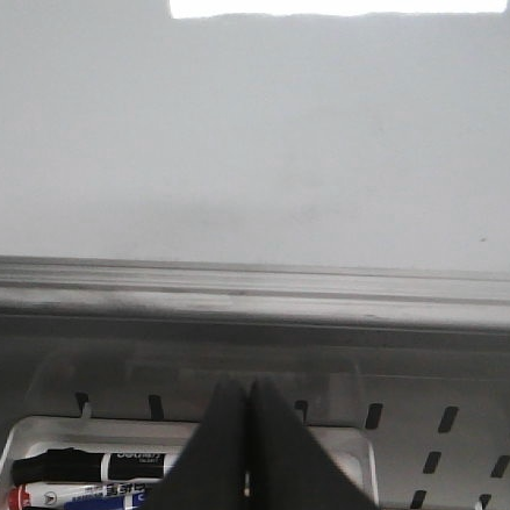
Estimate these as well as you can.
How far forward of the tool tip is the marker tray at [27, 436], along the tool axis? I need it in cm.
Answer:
About 17.4 cm.
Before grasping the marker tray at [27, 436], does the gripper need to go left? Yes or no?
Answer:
Yes.
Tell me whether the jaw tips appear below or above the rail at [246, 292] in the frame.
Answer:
Below.
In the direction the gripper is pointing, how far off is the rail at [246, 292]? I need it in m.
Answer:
About 0.082 m.
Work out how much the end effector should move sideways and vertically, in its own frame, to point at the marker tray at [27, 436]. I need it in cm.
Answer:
12.5 cm to the left, 13.4 cm down.
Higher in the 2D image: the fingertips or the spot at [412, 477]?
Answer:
The fingertips.
